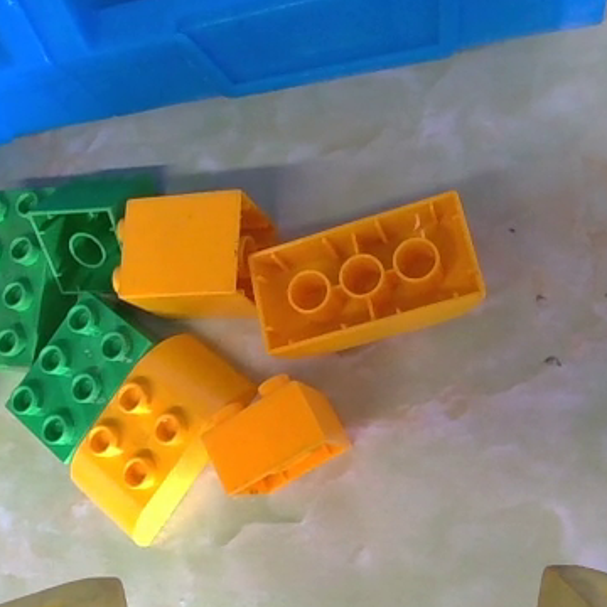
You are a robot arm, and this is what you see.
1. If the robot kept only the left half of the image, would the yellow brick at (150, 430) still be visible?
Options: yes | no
yes
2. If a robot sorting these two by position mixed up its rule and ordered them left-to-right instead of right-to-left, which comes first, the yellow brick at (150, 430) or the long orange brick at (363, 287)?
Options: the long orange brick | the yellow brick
the yellow brick
